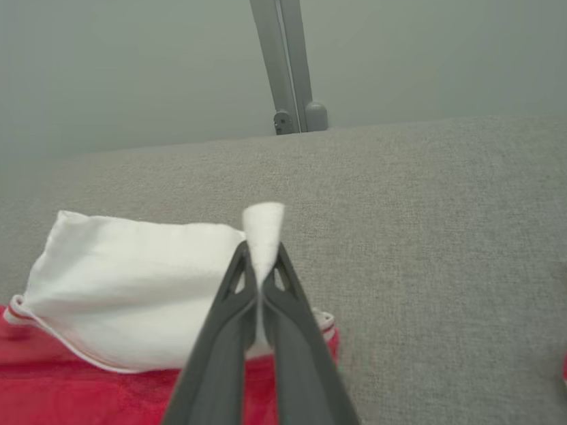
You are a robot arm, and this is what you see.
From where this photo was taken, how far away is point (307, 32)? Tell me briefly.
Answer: Its depth is about 561 millimeters.
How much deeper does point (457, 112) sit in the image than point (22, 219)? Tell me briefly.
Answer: Depth difference is 299 millimeters.
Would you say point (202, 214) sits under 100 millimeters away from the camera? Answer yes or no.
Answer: no
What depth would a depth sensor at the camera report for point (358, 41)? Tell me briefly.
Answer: It's about 561 millimeters away.
